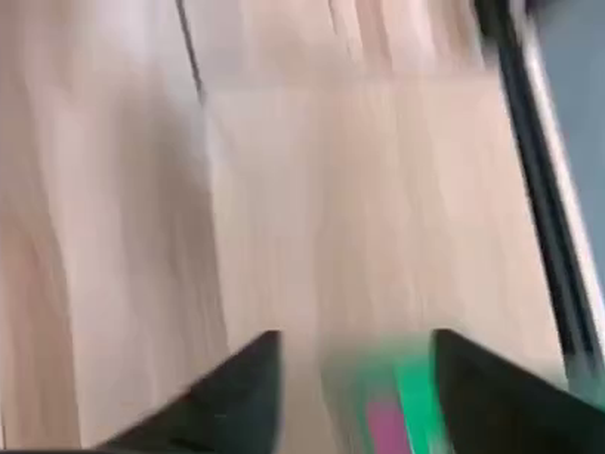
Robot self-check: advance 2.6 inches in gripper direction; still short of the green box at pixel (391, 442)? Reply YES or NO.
YES

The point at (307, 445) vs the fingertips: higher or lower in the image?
lower

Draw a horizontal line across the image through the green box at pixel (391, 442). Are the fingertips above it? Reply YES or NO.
YES

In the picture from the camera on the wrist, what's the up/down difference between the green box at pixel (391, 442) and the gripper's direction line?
down by 5.0 inches

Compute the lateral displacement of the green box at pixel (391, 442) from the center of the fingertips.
right by 1.2 inches

